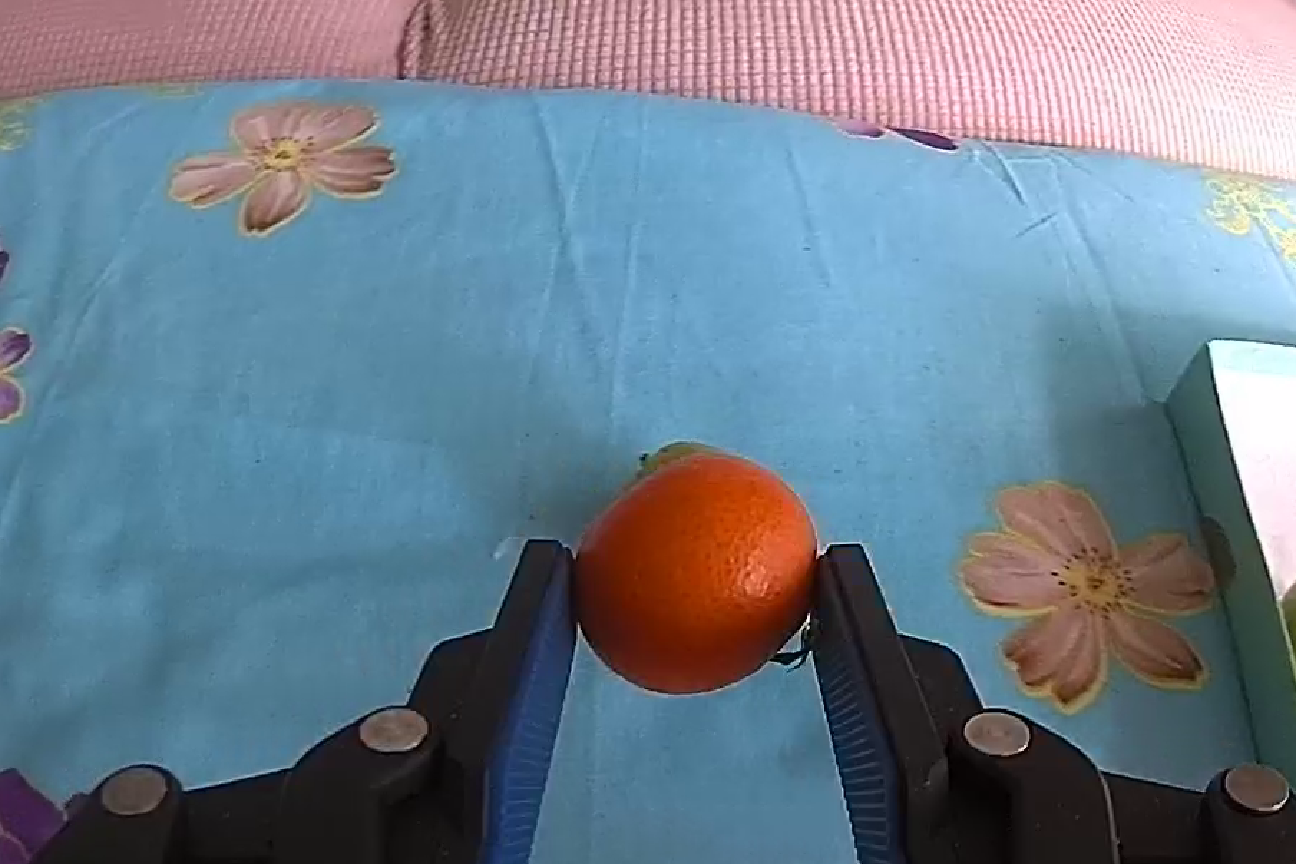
**Set the gripper width for the orange at (696, 568): how wide is it? Report lengths in m. Round it. Leave out the unit.**
0.03

**Say which is more distant from the camera: the orange at (696, 568) or the blue flowered cloth at (91, 433).**
blue flowered cloth

